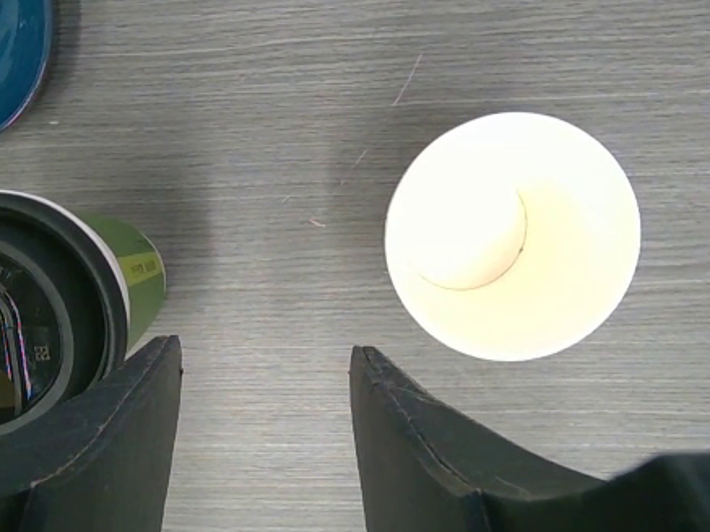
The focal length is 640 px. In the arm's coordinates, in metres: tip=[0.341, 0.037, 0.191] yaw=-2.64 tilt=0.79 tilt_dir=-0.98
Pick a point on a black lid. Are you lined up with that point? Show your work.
Black lid: pixel (2, 324)
Going straight down, the gripper lands at: (300, 288)
Gap right in the image ≈ -0.091 m
Gap up in the image ≈ -0.001 m
Image right, in the arm's axes = (cos(yaw), sin(yaw)) = (cos(-2.64), sin(-2.64)) = (-0.877, -0.481)
Image up, in the arm's axes = (-sin(yaw), cos(yaw)) = (0.481, -0.877)
Move = gap right · image right + gap up · image up = -0.091 · (-0.877, -0.481) + (-0.001) · (0.481, -0.877) = (0.079, 0.045) m
New position = tip + move = (0.341, 0.037) + (0.079, 0.045) = (0.420, 0.082) m
Distance to move = √(0.079² + 0.045²) = 0.091 m
Lined up (within 0.02 m)? 0.091 ≥ 0.02, so no
